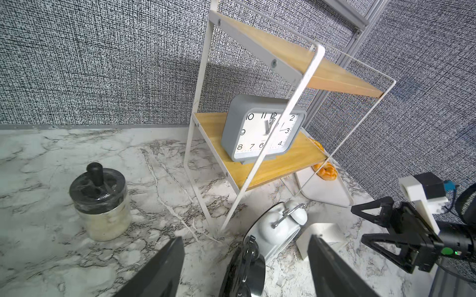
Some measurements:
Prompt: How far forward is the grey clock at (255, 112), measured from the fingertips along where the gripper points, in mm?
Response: 180

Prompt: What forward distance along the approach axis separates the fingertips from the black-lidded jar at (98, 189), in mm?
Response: 119

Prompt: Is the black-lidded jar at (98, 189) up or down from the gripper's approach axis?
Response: down

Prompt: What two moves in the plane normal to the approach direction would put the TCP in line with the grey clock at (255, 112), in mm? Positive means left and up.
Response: -18, 24

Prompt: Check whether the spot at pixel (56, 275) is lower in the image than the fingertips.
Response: yes

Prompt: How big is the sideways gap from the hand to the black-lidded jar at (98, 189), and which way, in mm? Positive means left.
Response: 199

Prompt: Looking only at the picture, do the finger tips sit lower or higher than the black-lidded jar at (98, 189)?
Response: lower

